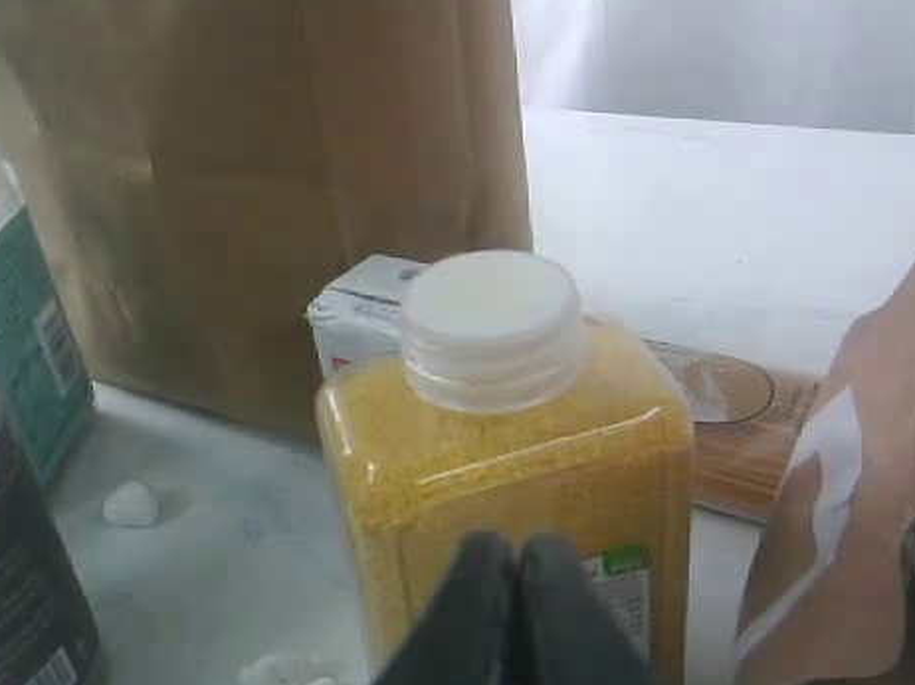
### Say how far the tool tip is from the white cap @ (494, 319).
about 3.7 in

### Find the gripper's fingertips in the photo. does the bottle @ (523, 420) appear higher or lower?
higher

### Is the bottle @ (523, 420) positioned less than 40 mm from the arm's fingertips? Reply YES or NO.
NO

